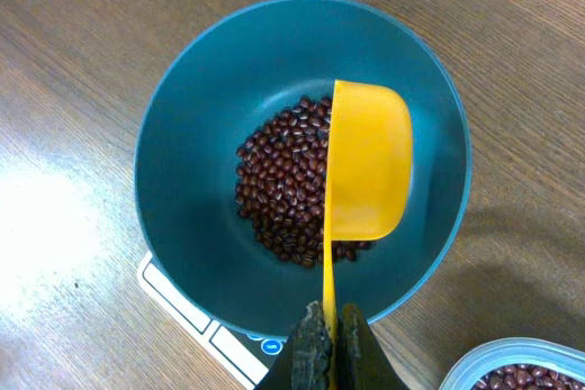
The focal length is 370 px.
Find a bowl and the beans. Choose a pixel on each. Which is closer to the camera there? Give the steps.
Bowl: pixel (179, 119), depth ≈ 20.7 cm
Beans: pixel (276, 199), depth ≈ 23.6 cm
Comparison: 20.7 < 23.6
Closer to the camera: bowl
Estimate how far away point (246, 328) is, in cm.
16.9
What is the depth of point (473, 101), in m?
0.265
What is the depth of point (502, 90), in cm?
26.3
